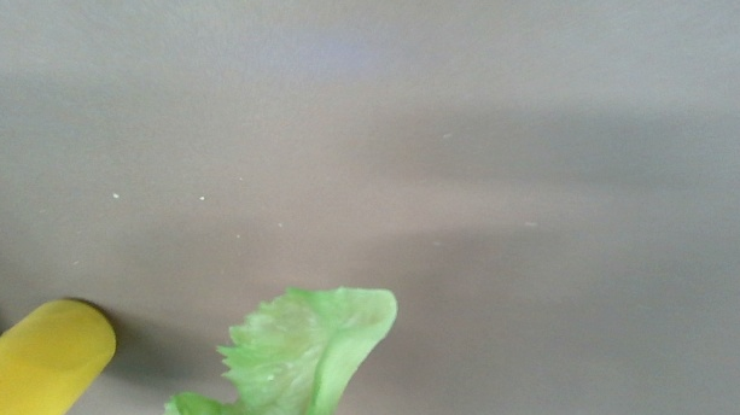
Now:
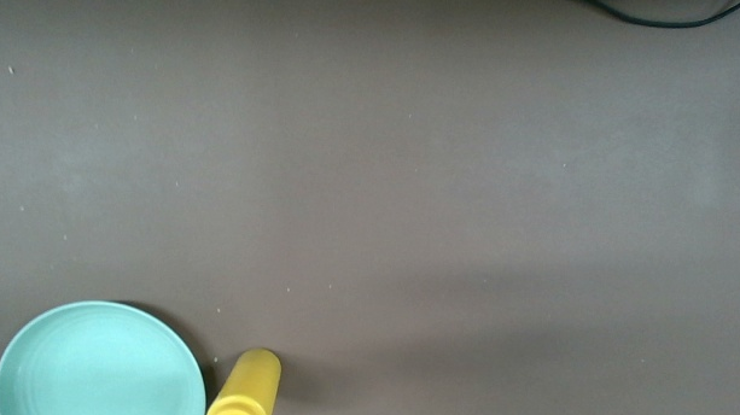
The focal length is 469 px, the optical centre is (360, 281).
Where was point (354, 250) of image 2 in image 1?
[252, 121]
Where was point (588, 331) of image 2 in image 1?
[714, 337]
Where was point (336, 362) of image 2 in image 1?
[218, 337]
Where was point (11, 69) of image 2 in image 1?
out of view
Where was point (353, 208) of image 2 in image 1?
[249, 15]
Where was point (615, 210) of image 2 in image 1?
out of view
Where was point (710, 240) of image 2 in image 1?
out of view
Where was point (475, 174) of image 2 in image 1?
out of view
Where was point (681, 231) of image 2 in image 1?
out of view
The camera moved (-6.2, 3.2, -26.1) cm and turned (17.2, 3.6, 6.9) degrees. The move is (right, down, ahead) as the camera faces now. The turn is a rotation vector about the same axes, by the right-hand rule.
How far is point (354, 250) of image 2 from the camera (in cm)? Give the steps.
In image 1: (252, 121)
Lens distortion: small
Without the rotation = (252, 121) rotated by (-17.2, -3.6, -6.9) degrees = (217, 281)
Parallax in x = 217 - 354 = -137 px
Pixels from centre = 217 - 360 = -143 px
Depth = (focal length · move right - pixels from centre · move ahead) / parallax = (469 · (-6.2) - (-143) · (-26.1)) / (-137) = (-2907.8 - 3732.3) / (-137) = -6640.1 / (-137) = 48.5 cm
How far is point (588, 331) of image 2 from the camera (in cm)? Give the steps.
In image 1: (714, 337)
Lens distortion: small
Without the rotation = (714, 337) rotated by (-17.2, -3.6, -6.9) degrees = (705, 439)
Parallax in x = 705 - 588 = 117 px
Pixels from centre = 705 - 360 = 345 px
Depth = (focal length · move right - pixels from centre · move ahead) / parallax = (469 · (-6.2) - 345 · (-26.1)) / 117 = (-2907.8 - (-9004.5)) / 117 = 6096.7 / 117 = 52.1 cm
